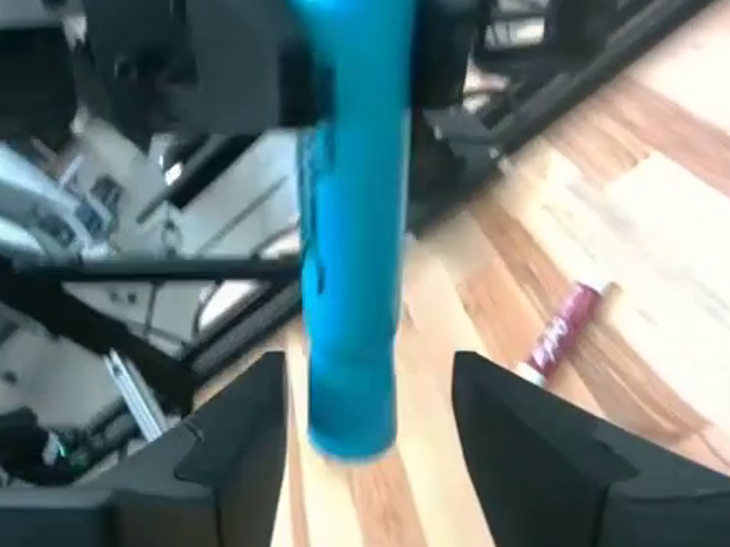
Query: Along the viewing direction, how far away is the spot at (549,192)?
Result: Around 44.0 centimeters.
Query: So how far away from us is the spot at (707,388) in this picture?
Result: About 29.1 centimeters.
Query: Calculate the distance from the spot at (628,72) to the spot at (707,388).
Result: Straight line: 28.4 centimeters.
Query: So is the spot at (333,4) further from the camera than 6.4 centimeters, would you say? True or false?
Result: true
